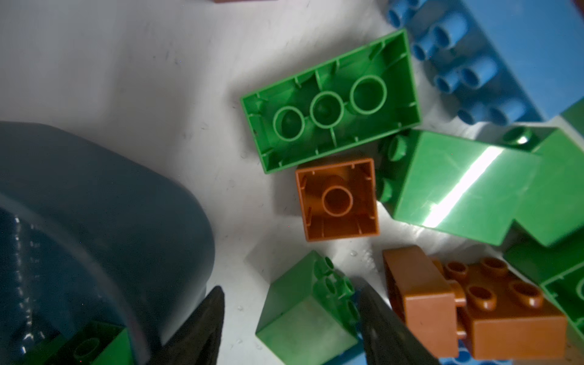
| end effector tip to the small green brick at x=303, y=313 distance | 0.01 m |
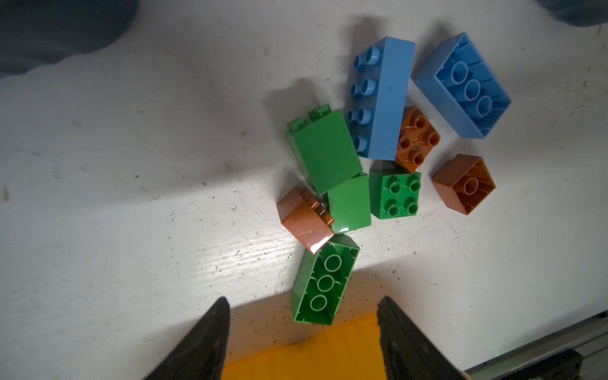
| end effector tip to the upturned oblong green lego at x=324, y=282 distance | 0.07 m |
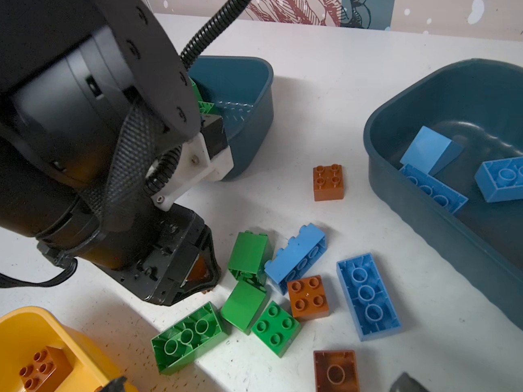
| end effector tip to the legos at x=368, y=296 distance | 0.17 m |
